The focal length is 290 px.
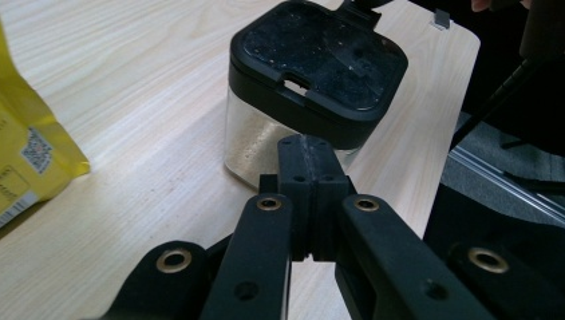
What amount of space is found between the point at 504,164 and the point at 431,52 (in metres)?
1.201

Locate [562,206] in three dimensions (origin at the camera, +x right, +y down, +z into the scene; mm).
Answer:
(1124, 188, 1158)

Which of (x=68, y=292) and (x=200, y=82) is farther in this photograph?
(x=200, y=82)

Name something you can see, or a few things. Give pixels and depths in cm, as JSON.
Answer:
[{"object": "yellow pouch", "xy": [24, 154], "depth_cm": 12.1}, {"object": "black lid", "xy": [320, 54], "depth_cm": 13.2}]

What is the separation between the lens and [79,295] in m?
0.133

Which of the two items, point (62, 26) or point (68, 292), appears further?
point (62, 26)

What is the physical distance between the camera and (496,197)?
1117 mm

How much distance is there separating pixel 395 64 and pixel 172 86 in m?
0.162

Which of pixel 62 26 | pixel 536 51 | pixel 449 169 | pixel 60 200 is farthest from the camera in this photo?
pixel 449 169

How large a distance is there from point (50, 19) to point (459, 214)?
0.415 meters

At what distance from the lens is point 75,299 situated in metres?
0.132

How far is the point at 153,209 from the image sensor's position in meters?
0.164

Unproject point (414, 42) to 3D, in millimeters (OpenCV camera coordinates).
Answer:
(158, -141, 347)

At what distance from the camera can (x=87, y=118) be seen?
0.190 m

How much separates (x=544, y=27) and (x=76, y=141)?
0.996ft

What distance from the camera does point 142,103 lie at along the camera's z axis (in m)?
0.207

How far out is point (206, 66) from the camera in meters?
0.244

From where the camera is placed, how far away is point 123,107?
201mm
